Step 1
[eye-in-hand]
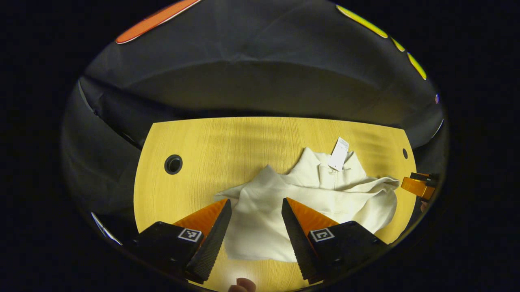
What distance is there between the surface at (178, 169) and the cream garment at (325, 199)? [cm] 31.3 cm
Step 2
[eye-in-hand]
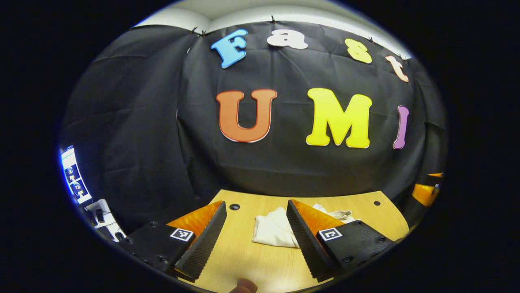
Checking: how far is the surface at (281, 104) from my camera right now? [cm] 57.7 cm
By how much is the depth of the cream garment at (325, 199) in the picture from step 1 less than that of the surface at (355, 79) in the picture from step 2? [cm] 25.3 cm
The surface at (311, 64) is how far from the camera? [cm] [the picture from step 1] 17.6 cm
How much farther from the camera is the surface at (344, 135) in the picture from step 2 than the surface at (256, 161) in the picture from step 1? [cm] 28.2 cm
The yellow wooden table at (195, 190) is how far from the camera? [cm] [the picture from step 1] 22.6 cm
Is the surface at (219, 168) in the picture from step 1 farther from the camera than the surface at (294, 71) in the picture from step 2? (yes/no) no
